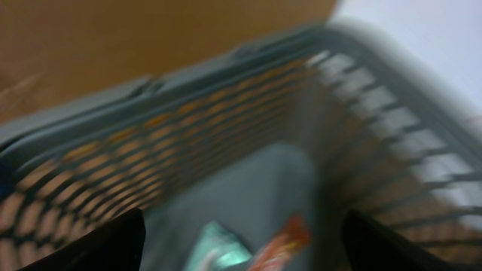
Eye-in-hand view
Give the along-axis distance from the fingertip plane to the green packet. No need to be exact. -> 194 millimetres
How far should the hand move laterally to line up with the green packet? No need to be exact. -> 36 millimetres to the left
